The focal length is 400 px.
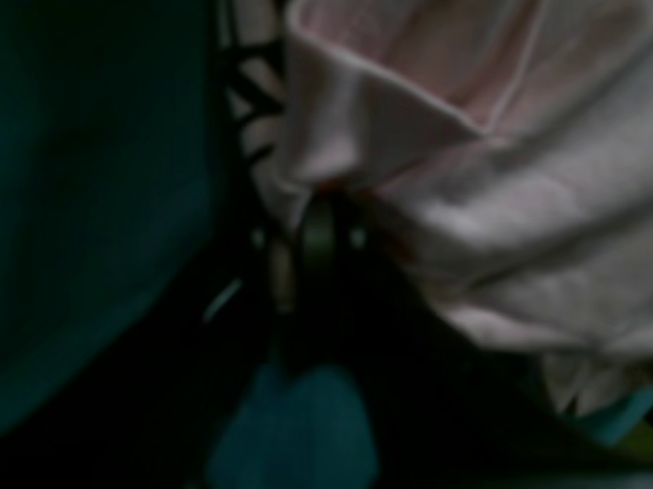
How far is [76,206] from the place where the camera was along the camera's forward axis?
0.10 meters

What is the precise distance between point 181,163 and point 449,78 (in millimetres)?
83

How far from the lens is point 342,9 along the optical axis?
0.352 ft

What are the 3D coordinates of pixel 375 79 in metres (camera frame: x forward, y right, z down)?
(0.109, 0.013, -0.044)

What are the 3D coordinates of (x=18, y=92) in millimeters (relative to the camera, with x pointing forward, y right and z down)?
(94, -75, -37)

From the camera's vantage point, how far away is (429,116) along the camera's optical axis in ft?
0.39

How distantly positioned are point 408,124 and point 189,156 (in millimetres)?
62

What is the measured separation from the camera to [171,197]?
11.0 centimetres

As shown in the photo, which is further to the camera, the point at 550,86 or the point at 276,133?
the point at 550,86

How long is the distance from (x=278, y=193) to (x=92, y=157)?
0.05 metres

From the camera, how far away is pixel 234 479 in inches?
4.81

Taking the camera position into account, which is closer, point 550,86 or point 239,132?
point 239,132

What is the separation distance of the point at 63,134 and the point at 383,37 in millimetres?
89

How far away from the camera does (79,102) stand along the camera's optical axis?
0.10 meters

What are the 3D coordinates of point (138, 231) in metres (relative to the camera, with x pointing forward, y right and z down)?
(0.108, -0.052, -0.003)

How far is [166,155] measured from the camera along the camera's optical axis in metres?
0.11

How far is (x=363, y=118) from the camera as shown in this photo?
0.11 metres

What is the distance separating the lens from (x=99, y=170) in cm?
10.3

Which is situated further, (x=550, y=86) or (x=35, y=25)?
(x=550, y=86)

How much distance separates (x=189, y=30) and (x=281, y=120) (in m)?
0.04
